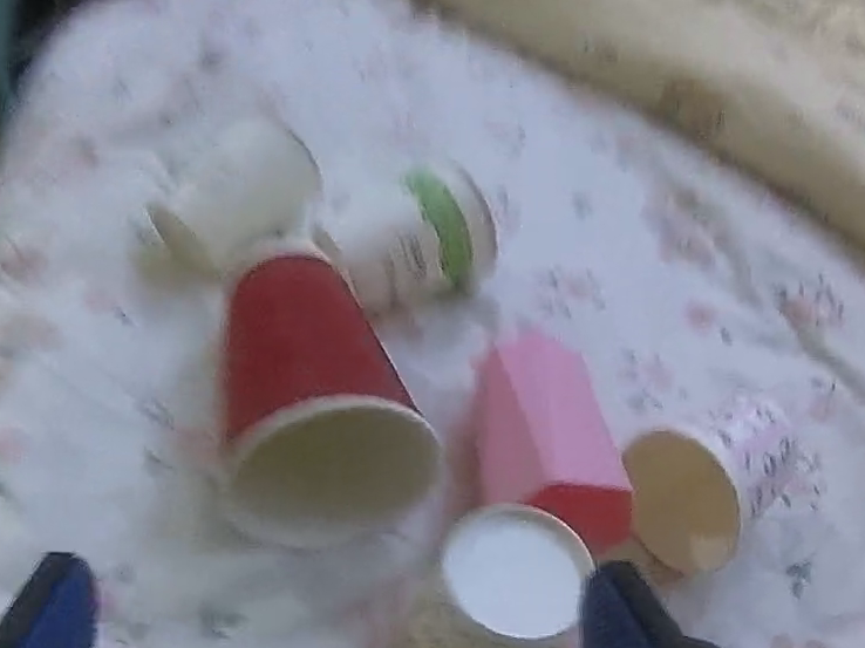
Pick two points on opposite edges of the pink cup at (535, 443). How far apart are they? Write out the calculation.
Physical size ~ 6.1 cm
Edges: (473, 446), (614, 441)
Apparent size = sqrt((614 - 473)**2 + (446 - 441)**2) = 141 px
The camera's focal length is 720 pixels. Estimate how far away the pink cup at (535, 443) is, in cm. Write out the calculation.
Distance = focal length * physical size / apparent size = 720 * 6.1 / 141 = 31.1 cm
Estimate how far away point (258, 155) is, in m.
0.383
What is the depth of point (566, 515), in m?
0.275
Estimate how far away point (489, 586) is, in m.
0.230
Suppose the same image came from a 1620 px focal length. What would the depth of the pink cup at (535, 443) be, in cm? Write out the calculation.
Distance = focal length * physical size / apparent size = 1620 * 6.1 / 141 = 70.1 cm
